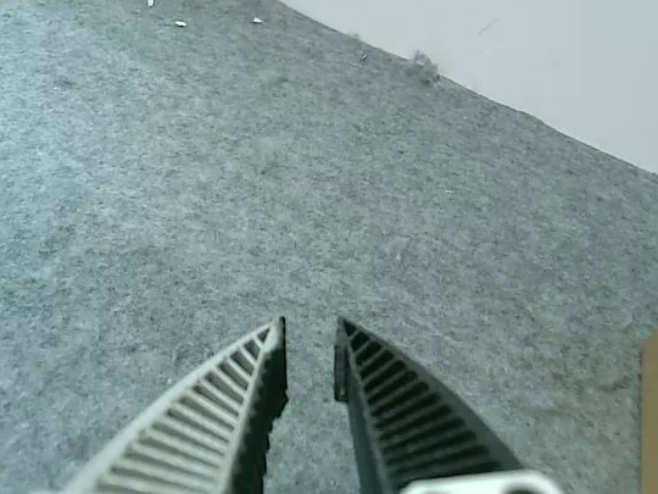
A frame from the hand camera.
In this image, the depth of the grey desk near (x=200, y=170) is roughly 345 millimetres.
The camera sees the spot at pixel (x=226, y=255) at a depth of 298 millimetres.
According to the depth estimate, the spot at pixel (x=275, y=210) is 330 millimetres from the camera.
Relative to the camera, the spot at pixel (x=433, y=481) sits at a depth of 80 millimetres.
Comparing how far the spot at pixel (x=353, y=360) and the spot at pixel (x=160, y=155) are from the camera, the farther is the spot at pixel (x=160, y=155).
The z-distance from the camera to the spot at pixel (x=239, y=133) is 380 millimetres.
